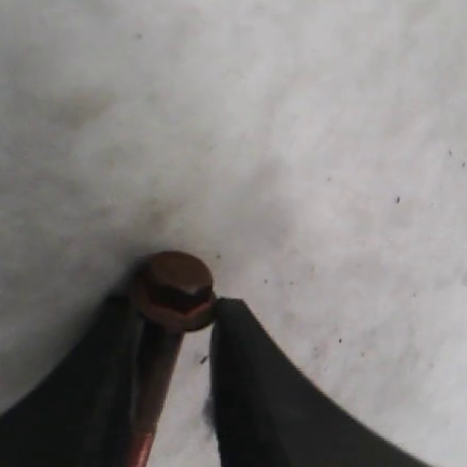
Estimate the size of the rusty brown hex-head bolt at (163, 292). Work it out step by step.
True size ≈ 1.7 cm
Endpoints: (130, 292), (213, 292)
Size in the image = 213 − 130 = 83 px
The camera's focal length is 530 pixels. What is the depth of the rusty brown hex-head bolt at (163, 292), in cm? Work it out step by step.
Distance = focal length × true size ÷ size in the image = 530 × 1.7 ÷ 83 = 10.9 cm
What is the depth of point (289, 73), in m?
0.107
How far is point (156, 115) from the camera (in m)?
0.093
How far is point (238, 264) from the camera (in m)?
0.128
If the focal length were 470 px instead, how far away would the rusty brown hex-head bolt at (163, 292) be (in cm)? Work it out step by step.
Distance = focal length × true size ÷ size in the image = 470 × 1.7 ÷ 83 = 9.6 cm
